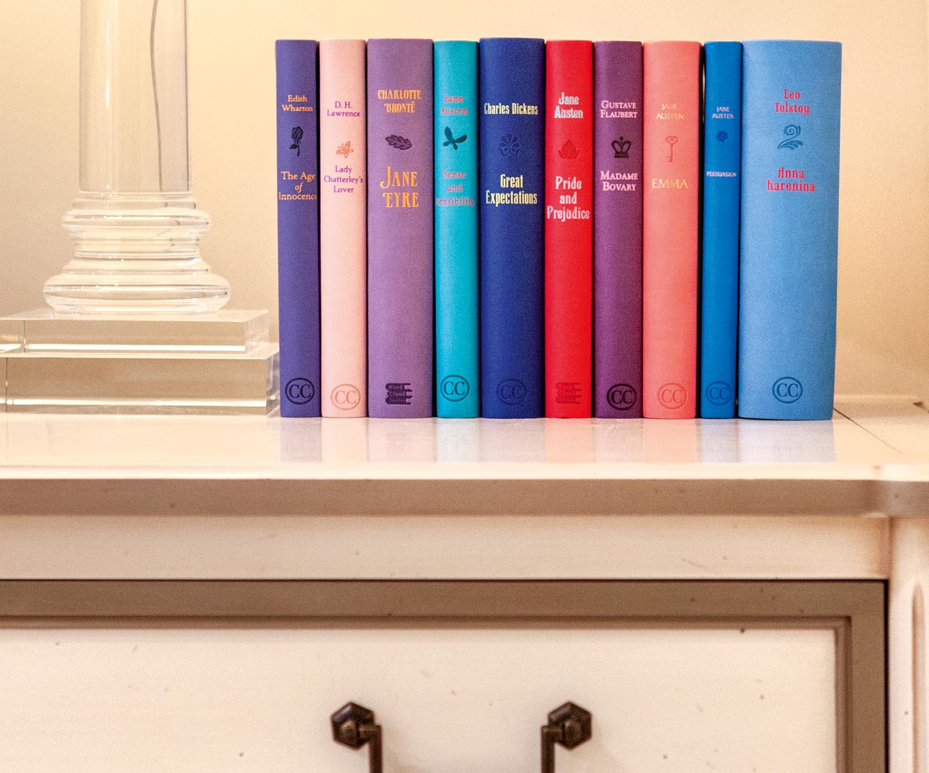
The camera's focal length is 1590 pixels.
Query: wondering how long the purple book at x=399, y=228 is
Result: 195 mm
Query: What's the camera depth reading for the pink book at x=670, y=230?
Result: 818 mm
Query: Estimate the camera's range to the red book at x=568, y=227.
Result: 820 mm
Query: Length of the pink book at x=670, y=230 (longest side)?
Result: 193 mm
